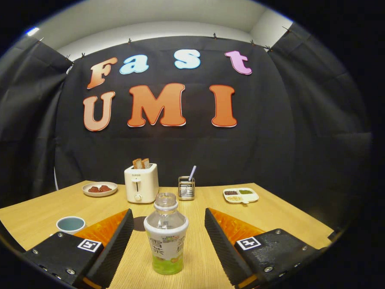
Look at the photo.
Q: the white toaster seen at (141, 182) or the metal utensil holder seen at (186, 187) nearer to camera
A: The white toaster.
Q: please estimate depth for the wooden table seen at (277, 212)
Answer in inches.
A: 14.4 inches.
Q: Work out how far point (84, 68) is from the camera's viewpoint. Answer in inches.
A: 31.3 inches.
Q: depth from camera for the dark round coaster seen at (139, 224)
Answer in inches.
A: 12.1 inches.
